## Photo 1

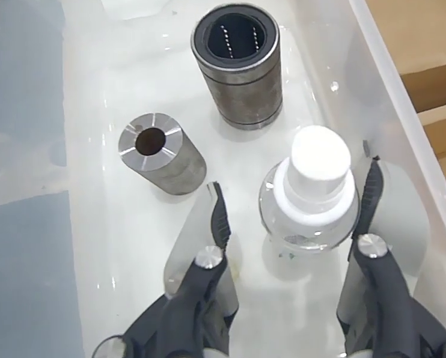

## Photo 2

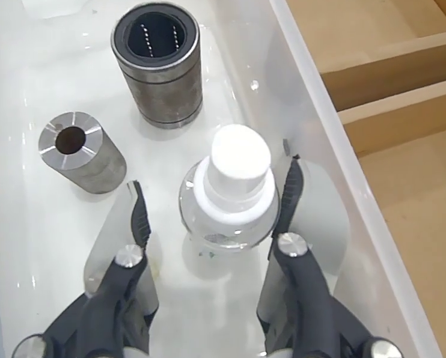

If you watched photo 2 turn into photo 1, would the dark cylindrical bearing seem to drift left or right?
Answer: right
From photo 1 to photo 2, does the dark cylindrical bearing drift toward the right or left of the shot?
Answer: left
